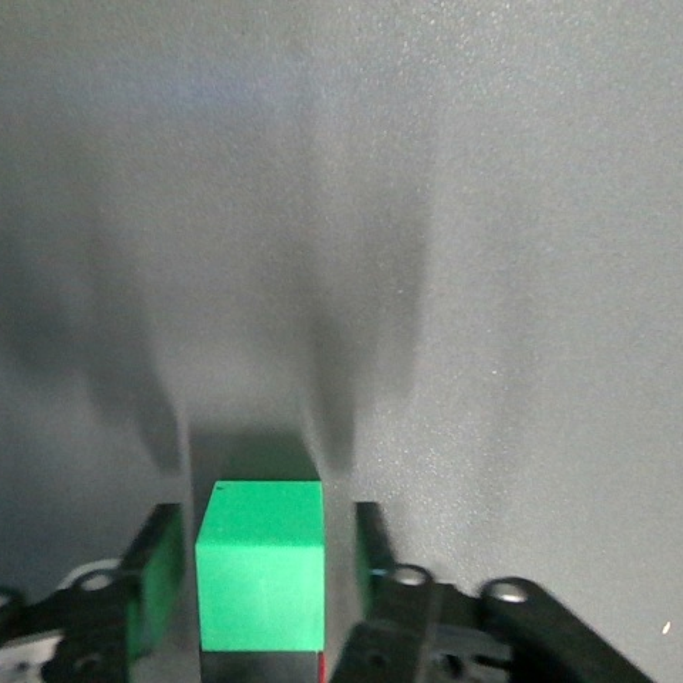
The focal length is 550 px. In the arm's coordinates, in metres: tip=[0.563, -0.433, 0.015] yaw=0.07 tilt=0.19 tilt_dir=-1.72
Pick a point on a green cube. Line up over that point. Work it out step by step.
Green cube: at (259, 582)
Spot straight below the gripper: (268, 556)
Offset right in the image ≈ 0.001 m
Offset up in the image ≈ 0.011 m (as if seen from straight overhead; perspective puts the point's pixel below the landing spot)
Image right, in the arm's axes = (cos(yaw), sin(yaw)) = (cos(0.07), sin(0.07)) = (0.998, 0.070)
Image up, in the arm's axes = (-sin(yaw), cos(yaw)) = (-0.070, 0.998)
Move = offset right × image right + offset up × image up = 0.001 × (0.998, 0.070) + 0.011 × (-0.070, 0.998) = (0.000, 0.011) m
Goal = tip + move = (0.563, -0.433) + (0.000, 0.011) = (0.563, -0.422) m
Distance to move = √(0.000² + 0.011²) = 0.011 m
Lined up to begin with (within 0.02 m)? 0.011 < 0.02, so yes
